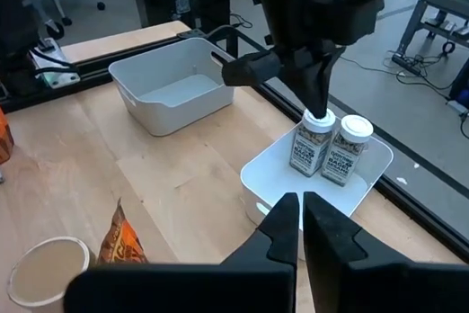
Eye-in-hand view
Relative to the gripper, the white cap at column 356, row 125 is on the right.
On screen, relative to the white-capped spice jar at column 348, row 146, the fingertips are lower.
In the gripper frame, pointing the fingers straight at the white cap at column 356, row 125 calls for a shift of 4.1 inches to the right and 1.9 inches down.
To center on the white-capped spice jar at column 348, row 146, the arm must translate right.
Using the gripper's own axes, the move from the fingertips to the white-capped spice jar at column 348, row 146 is 3.8 inches to the right, 3.1 inches down and 11.3 inches forward.
